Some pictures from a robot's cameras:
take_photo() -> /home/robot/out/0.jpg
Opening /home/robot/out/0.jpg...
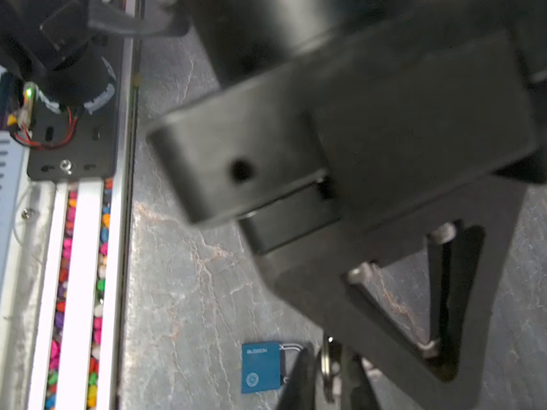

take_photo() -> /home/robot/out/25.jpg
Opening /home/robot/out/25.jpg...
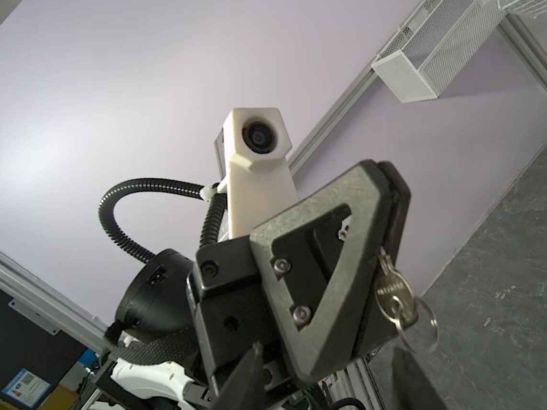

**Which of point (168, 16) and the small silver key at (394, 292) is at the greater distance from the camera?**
point (168, 16)

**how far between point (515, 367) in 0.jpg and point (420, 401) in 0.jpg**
roughly 34.5 cm

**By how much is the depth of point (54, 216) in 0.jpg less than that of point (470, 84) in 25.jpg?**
28.9 cm

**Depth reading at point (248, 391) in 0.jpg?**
roughly 30.1 cm

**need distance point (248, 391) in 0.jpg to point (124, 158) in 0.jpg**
roughly 25.0 cm

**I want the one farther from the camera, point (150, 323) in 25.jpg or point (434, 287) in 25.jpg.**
point (434, 287) in 25.jpg

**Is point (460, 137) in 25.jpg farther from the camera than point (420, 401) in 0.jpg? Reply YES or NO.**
YES

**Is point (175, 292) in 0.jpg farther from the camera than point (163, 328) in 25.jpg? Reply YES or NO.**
YES

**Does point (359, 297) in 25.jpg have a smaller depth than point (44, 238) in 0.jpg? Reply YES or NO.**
YES

